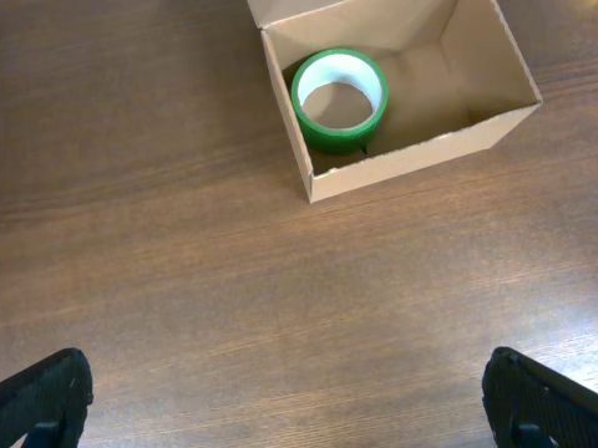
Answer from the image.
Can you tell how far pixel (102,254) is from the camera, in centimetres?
41.3cm

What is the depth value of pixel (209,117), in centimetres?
43.6cm

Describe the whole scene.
An open cardboard box sits on a brown wooden surface, with a roll of green tape inside it. The tips of two black gripper fingers show at the lower left and lower right, and the surface between them is empty.

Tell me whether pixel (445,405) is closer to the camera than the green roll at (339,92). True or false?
True

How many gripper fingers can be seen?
Two gripper fingers can be seen.

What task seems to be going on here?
Packing or unpacking a box

